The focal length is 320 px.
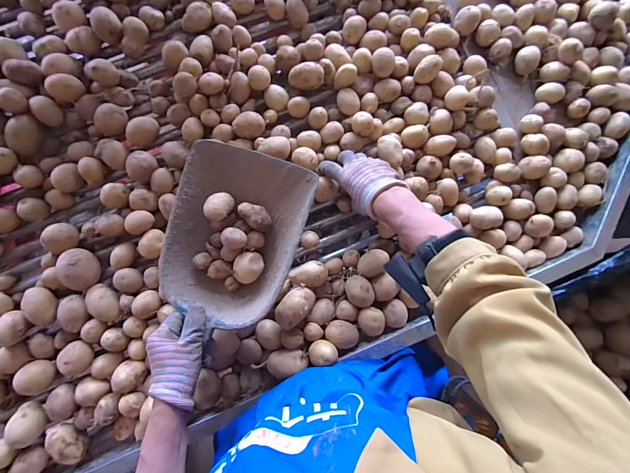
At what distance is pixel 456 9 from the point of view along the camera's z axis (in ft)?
1.97

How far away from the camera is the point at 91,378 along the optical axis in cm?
50.6

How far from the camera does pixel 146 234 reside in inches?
20.51

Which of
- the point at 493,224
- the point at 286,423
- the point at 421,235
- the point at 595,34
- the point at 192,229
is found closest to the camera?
the point at 286,423

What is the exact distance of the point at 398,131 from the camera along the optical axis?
577 millimetres

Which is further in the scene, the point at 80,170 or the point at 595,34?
the point at 595,34

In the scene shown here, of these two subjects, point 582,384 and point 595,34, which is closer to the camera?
point 582,384

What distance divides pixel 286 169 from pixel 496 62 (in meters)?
0.47

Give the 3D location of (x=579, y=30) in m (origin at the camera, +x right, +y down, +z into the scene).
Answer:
(0.474, -0.369, 0.582)

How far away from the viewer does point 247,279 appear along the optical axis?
0.46 m

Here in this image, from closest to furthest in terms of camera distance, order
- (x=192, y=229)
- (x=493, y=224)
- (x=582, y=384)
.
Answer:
(x=582, y=384)
(x=192, y=229)
(x=493, y=224)

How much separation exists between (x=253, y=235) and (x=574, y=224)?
0.56 meters

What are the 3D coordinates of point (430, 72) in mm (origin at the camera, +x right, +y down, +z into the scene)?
(197, -279, 553)

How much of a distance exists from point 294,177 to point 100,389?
17.52 inches

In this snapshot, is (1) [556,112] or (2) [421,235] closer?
(2) [421,235]

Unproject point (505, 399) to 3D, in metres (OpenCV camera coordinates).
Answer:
(0.156, 0.134, 0.267)

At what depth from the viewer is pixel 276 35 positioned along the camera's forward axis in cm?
60.0

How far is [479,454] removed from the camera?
223 mm

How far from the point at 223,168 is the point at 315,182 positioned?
0.443 feet

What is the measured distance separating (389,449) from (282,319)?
0.28m

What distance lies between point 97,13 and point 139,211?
334mm

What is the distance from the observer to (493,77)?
609 mm

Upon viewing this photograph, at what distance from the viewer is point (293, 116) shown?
569mm
